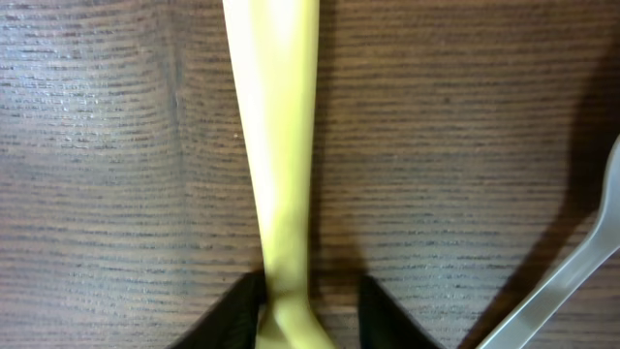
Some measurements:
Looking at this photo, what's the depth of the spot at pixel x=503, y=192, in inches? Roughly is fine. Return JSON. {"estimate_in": 4}
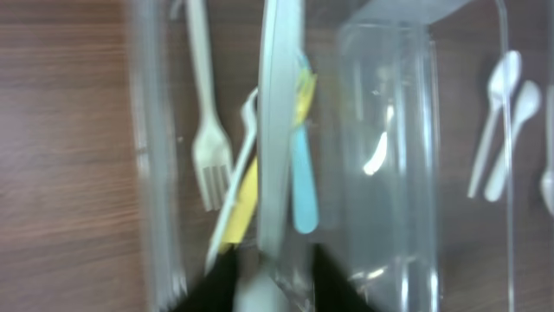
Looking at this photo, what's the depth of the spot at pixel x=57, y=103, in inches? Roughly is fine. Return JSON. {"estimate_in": 7}
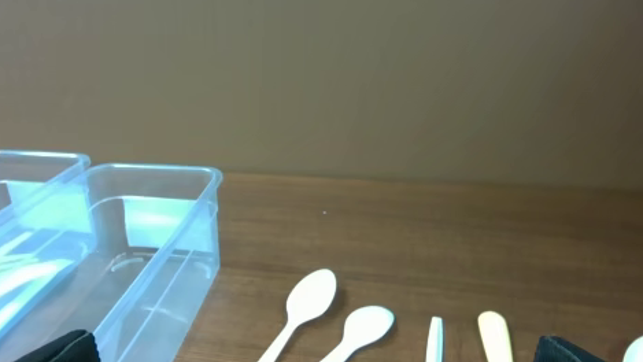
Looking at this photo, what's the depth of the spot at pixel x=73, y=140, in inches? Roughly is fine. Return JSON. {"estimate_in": 26}
